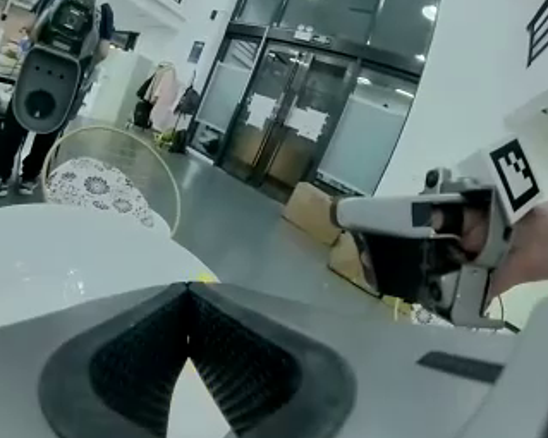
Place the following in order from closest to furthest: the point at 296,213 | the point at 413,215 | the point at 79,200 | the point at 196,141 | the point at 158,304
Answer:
the point at 158,304
the point at 413,215
the point at 79,200
the point at 296,213
the point at 196,141

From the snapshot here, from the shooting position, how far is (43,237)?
1.077 ft

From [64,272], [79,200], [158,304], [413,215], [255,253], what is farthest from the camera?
[255,253]

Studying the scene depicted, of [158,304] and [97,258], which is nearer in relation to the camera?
[158,304]

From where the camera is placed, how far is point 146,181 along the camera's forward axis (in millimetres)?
2550

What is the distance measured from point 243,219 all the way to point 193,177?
3.343 feet

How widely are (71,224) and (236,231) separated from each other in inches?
87.54

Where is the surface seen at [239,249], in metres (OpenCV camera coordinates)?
(-0.291, 0.275, 2.328)

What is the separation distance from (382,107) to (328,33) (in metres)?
1.410

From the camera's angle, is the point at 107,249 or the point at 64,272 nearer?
the point at 64,272

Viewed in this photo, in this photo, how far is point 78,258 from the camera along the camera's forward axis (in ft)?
1.147

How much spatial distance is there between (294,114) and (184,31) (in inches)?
106.87

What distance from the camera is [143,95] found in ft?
12.747

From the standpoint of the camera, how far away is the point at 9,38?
1919 mm

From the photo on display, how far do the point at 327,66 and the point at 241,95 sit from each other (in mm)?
1468

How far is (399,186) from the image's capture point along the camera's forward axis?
139.31 inches

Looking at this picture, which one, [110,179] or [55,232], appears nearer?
[55,232]

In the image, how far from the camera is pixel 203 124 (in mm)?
4357

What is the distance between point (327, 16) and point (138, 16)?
3439mm

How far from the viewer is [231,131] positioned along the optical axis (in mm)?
4214

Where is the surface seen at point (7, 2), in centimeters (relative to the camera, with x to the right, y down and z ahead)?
(-344.3, -289.5, 146.0)

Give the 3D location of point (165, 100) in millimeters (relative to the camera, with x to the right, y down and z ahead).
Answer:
(-1773, -2016, 3842)

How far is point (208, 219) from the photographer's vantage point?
2551 mm
